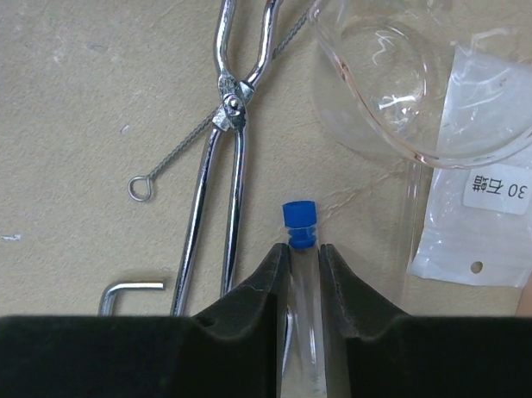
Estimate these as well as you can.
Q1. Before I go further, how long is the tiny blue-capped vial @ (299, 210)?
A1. I make the tiny blue-capped vial @ (299, 210) about 1.9 centimeters.

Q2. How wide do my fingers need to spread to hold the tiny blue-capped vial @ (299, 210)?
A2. Something like 1.1 centimeters.

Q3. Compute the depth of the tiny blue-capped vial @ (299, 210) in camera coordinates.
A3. It's roughly 14.3 centimeters from the lens.

